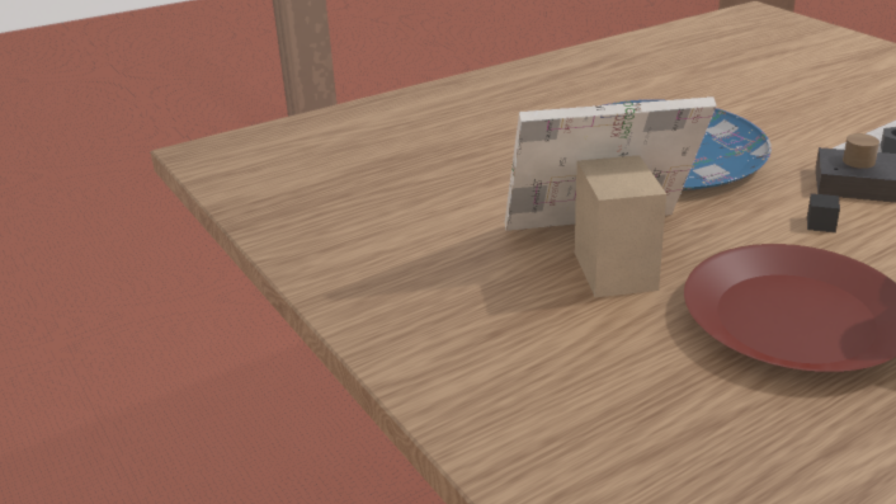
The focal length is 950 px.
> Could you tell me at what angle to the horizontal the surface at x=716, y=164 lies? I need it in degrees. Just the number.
0
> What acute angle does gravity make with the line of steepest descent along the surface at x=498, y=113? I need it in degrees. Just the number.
90
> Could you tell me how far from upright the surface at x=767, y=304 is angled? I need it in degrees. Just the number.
90
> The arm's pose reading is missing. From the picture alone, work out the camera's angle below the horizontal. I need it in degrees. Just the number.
31
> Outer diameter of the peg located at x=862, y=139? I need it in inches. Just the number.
1.3
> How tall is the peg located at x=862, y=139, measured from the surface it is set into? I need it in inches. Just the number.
1.0
